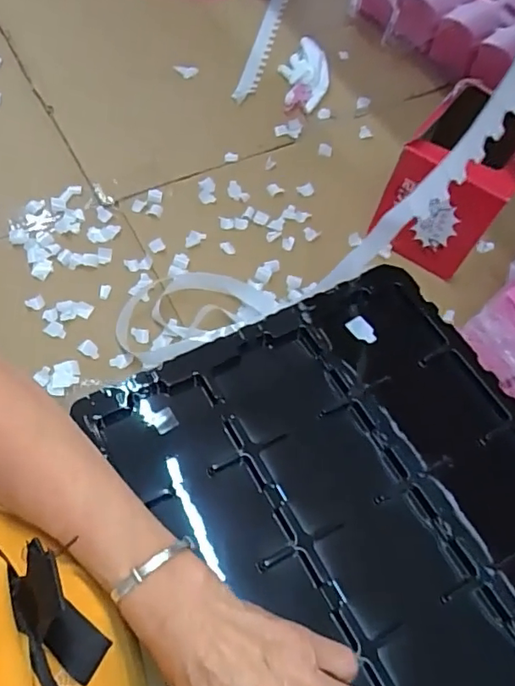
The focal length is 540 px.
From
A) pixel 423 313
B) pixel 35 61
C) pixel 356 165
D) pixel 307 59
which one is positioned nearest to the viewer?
pixel 423 313

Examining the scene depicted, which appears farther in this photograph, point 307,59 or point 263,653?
point 307,59

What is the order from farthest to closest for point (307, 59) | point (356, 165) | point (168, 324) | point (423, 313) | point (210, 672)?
1. point (307, 59)
2. point (356, 165)
3. point (168, 324)
4. point (423, 313)
5. point (210, 672)

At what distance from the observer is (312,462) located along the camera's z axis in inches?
17.77

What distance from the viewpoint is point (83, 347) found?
611 mm

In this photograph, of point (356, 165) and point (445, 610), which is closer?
point (445, 610)

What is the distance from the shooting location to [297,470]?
0.450 m

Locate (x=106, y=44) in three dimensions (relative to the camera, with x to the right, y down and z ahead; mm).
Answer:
(-285, -557, 1032)

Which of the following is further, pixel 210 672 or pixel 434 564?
pixel 434 564

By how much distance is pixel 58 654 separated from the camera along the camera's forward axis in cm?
25.8

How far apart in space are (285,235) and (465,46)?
447mm

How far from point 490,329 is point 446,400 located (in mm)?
182

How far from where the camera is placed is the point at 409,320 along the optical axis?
512 millimetres

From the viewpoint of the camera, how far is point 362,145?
0.830 m

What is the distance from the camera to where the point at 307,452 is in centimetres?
45.4

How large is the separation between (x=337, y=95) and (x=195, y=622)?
812 mm

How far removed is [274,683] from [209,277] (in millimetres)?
439

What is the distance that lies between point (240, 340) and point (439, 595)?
25.4 cm

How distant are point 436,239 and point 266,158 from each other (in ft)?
0.893

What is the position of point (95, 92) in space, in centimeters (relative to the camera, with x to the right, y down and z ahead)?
(-31.9, -48.8, 107.2)

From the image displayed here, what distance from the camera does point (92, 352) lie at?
0.611 metres

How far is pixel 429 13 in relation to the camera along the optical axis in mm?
940

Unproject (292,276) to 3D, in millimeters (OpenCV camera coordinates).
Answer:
(42, -82, 687)
